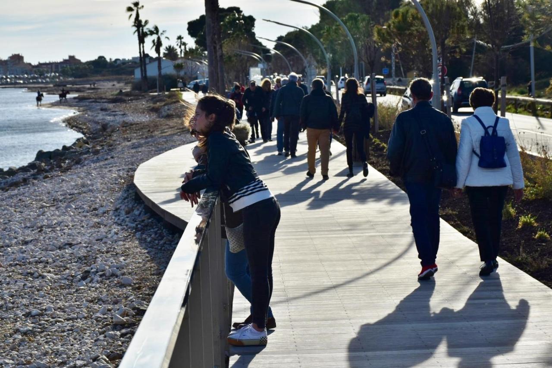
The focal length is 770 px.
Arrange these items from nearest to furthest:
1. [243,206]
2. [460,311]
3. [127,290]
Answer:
[243,206] < [460,311] < [127,290]

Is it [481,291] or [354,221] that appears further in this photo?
[354,221]

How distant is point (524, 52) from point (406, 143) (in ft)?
177

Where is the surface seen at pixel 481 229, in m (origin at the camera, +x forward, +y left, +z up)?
(6.82, -1.82, -0.40)

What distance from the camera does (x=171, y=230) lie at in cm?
1216

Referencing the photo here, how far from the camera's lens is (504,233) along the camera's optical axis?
9.27 meters

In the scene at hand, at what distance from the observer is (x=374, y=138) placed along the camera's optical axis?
2184 centimetres

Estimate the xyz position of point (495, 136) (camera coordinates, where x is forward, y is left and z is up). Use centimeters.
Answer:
(661, -187, 41)

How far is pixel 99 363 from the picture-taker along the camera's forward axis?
7.04 metres

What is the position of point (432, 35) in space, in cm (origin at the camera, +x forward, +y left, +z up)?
(1841, -372, 354)

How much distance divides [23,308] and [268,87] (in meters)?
12.6

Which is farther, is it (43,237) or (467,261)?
(43,237)

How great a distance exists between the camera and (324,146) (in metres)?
13.5

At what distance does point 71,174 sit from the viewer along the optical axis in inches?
928

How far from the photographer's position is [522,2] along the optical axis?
59.4 feet

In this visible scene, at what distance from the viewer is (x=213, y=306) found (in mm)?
4188

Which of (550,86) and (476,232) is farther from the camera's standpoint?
(550,86)

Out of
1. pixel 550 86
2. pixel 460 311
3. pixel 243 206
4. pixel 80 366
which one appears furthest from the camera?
pixel 550 86

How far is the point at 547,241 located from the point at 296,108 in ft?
28.7

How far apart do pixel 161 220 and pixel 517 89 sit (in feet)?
142

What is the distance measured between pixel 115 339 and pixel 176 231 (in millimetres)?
4379

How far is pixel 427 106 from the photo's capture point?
682 cm

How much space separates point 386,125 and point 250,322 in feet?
67.5
